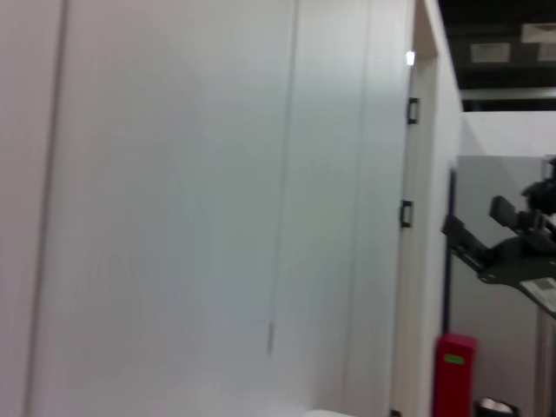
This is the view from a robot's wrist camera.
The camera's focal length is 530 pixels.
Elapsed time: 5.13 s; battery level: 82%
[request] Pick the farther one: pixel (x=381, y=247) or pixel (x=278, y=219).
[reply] pixel (x=381, y=247)
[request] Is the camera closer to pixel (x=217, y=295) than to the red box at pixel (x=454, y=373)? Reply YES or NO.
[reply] YES
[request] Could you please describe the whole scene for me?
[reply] A large, pale wall or panel with vertical seams fills most of the slightly blurry view. To the right is a narrow edge with small dark metal fittings, and beyond it are a dark mechanical-looking object and a red box-like object. The upper right corner shows a dark area high up with some pale rectangular shapes.
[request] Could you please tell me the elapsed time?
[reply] The elapsed time is 5.13 s.
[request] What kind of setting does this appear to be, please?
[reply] It appears to be an indoor space with pale panels or partitions.
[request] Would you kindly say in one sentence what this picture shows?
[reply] The picture shows a tall whitish panel up close, with a black mechanical-looking object and a red item visible past its right edge.
